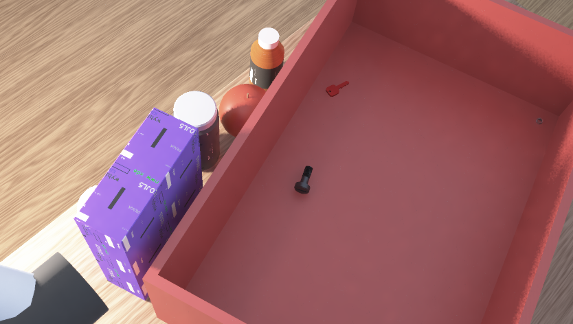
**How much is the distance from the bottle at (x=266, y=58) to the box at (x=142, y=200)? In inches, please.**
13.7 inches

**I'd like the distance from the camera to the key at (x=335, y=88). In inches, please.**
41.3 inches

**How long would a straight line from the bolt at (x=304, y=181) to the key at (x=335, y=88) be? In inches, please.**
7.2 inches

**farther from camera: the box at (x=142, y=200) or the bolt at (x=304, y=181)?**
The bolt

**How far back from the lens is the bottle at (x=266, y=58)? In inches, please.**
38.0 inches

